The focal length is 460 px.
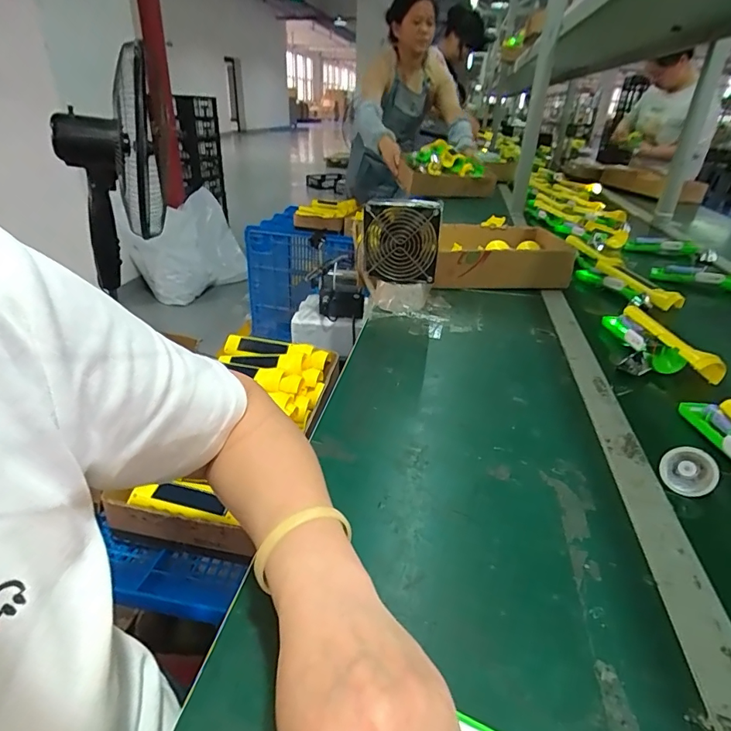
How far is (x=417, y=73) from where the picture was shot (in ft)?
6.10

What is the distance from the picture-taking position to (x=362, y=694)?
17.9cm

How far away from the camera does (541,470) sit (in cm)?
44.8

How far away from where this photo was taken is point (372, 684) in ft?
0.60

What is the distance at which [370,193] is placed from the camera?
89.98 inches

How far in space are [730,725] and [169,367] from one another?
1.270ft

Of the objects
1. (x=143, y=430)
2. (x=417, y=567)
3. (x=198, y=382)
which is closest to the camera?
(x=143, y=430)

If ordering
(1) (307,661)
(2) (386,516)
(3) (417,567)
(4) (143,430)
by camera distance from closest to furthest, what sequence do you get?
(1) (307,661) → (4) (143,430) → (3) (417,567) → (2) (386,516)

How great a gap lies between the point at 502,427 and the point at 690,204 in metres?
1.97

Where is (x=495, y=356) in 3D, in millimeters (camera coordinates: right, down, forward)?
(183, -13, 652)

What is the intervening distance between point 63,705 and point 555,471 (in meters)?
0.40

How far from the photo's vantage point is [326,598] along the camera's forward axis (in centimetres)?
22.6

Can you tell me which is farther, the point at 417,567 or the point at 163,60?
the point at 163,60

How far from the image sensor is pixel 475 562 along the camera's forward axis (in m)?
0.36

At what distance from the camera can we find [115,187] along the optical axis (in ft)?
3.66

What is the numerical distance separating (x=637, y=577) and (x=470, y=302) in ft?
1.79

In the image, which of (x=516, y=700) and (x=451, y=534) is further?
(x=451, y=534)

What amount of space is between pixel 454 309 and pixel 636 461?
391 millimetres

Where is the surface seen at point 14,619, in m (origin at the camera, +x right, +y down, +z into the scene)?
(-0.133, 0.096, 0.176)

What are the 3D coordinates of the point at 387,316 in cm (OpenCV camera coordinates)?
(3.6, -8.1, 76.4)

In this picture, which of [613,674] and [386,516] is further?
[386,516]

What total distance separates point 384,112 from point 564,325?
1.56 m

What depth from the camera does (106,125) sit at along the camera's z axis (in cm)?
105.1
